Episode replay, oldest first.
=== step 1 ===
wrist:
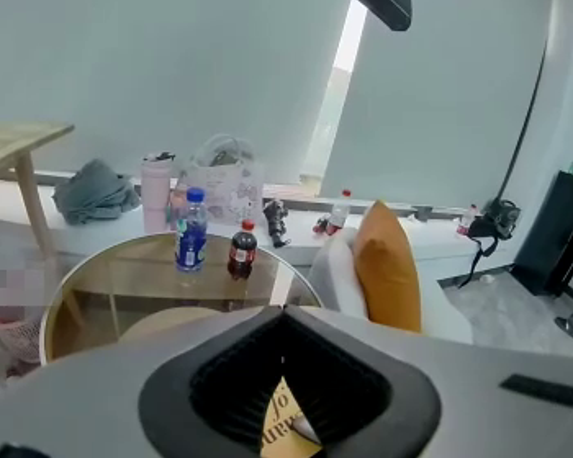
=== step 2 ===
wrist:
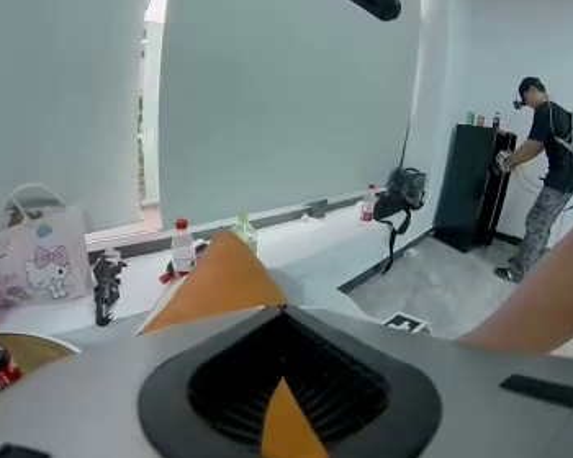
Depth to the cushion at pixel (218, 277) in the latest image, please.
40.7 cm
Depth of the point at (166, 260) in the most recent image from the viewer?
80.1 cm
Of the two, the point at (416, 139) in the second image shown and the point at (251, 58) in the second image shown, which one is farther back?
the point at (416, 139) in the second image shown
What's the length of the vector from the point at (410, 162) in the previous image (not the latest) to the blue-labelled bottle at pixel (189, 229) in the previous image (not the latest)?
110.2 cm
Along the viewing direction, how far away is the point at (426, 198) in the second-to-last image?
133.1 cm
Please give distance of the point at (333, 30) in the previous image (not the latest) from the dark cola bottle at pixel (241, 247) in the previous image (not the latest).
86.3 cm
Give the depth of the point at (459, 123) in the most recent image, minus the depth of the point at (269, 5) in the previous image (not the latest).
113.6 cm
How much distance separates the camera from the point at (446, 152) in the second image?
173.3 cm
